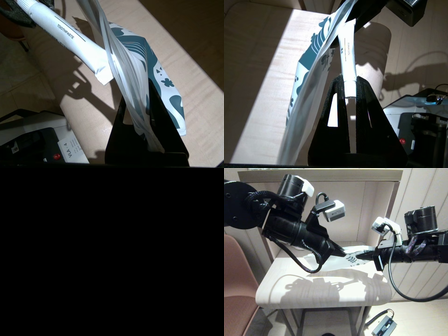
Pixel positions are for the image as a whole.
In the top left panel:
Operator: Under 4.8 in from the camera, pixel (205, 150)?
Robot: No
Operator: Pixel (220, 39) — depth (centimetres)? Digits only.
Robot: 24.3
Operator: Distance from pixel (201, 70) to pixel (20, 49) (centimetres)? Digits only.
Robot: 132.7
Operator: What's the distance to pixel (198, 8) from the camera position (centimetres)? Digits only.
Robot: 27.3
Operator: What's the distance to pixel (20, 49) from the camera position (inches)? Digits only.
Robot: 48.1
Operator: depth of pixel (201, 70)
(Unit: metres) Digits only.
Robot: 0.224
